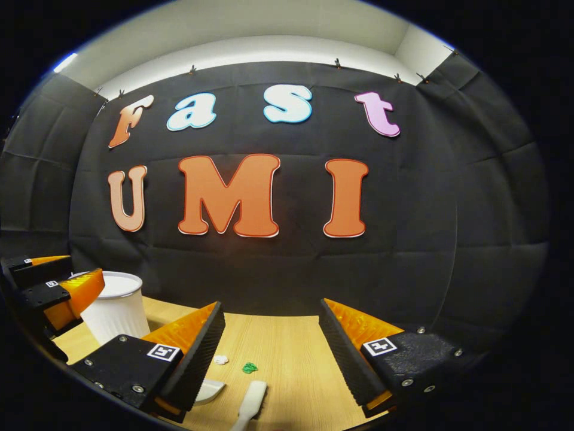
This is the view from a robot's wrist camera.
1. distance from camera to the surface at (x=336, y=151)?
0.729 m
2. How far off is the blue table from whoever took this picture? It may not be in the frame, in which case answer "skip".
skip
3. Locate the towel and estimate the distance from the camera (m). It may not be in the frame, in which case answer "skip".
skip
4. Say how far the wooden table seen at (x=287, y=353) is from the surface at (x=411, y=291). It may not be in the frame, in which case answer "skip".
0.643 m
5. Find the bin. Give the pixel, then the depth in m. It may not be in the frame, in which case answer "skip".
(x=116, y=311), 0.251 m
